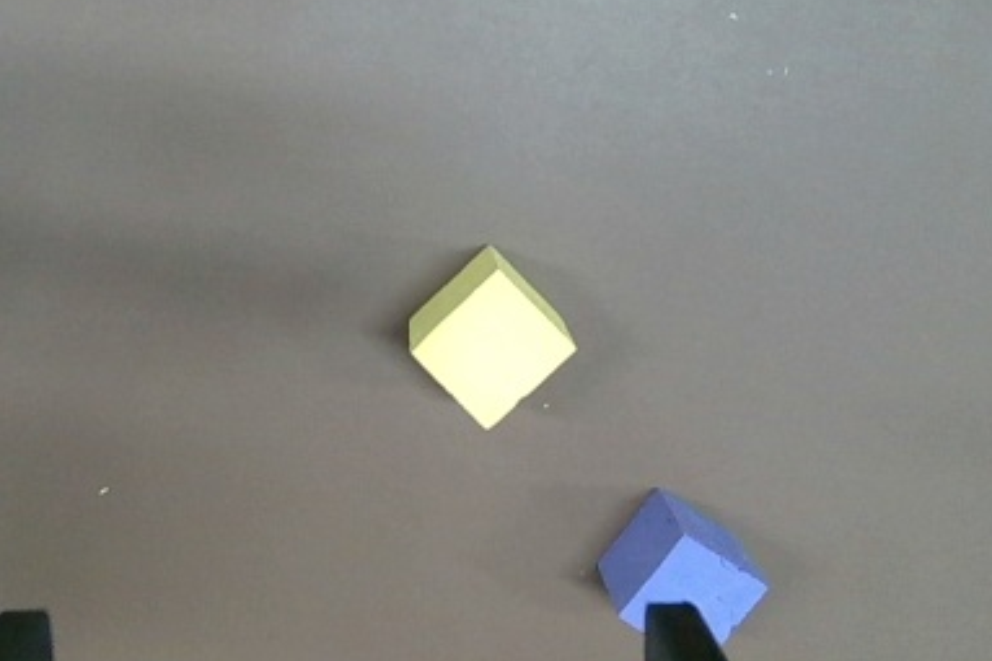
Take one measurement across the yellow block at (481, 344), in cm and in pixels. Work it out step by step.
Real size ≈ 6.6 cm
Edge pixels: (440, 384), (536, 293)
Size in the image = √((536 − 440)² + (384 − 293)²) = 132 px
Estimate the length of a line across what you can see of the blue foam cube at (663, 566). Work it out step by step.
Real size ≈ 7.7 cm
Edge pixels: (622, 534), (739, 624)
Size in the image = √((739 − 622)² + (624 − 534)²) = 148 px
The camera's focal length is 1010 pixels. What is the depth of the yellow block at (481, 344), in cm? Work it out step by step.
Distance from the camera = focal length × real size ÷ size in the image = 1010 × 6.6 ÷ 132 = 50.5 cm
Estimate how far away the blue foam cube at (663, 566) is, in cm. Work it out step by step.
Distance from the camera = focal length × real size ÷ size in the image = 1010 × 7.7 ÷ 148 = 52.5 cm
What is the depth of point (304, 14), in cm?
52.5
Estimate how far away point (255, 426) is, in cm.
57.3
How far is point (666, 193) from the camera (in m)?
0.55
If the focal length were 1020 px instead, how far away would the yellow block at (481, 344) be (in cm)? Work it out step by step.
Distance from the camera = focal length × real size ÷ size in the image = 1020 × 6.6 ÷ 132 = 51.0 cm
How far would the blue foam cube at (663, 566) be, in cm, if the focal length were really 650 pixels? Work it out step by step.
Distance from the camera = focal length × real size ÷ size in the image = 650 × 7.7 ÷ 148 = 33.8 cm
